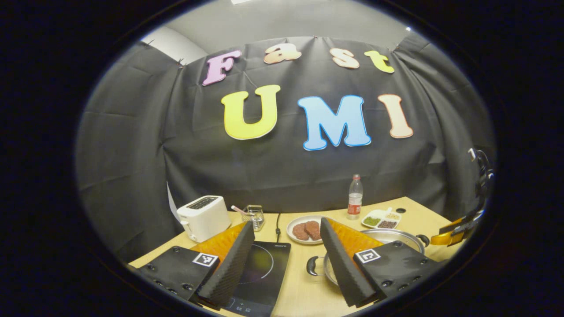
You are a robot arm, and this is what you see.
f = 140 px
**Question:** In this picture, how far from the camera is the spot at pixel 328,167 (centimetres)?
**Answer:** 70.4 cm

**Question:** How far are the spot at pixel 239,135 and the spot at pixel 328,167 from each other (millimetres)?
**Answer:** 510 mm

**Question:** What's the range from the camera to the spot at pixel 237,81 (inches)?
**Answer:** 28.1 in

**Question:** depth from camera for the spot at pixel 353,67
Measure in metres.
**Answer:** 0.628 m

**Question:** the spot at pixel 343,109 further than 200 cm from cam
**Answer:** no

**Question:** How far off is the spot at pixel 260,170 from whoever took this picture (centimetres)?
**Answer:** 74.6 cm

